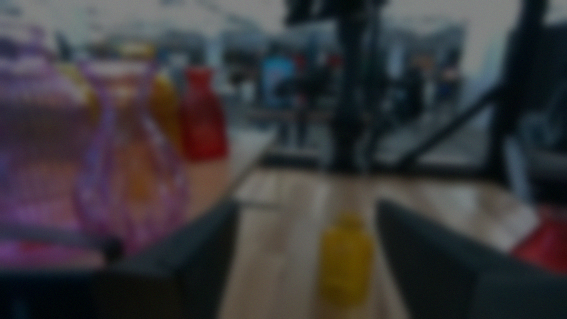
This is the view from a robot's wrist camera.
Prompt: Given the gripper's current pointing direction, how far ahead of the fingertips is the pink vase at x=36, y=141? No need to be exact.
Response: 5 cm.

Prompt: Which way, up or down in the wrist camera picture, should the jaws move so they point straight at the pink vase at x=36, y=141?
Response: Up.

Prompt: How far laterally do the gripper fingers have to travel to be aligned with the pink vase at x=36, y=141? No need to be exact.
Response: Left by 15 cm.

